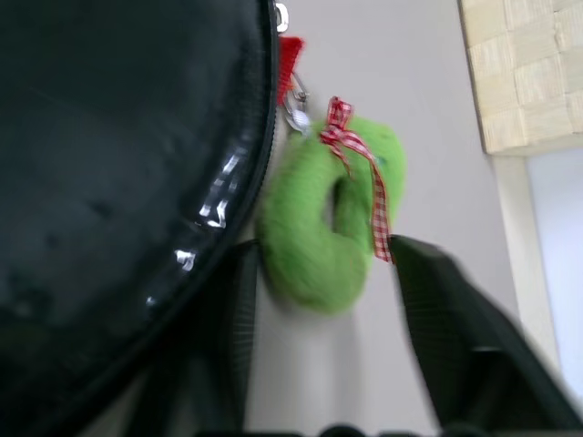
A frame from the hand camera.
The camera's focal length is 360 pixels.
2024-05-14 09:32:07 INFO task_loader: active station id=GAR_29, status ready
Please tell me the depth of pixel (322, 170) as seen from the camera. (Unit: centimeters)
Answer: Roughly 10.6 centimeters
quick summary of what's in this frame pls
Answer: A green fuzzy charm with a checked ribbon bow hangs on a metal clasp beside a shiny black object, with dark gripper fingers at the bottom and a pale woven surface at the top right.
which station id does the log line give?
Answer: GAR_29
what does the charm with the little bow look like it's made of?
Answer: fuzzy felt or plush fabric
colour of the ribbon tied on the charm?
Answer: red and white check
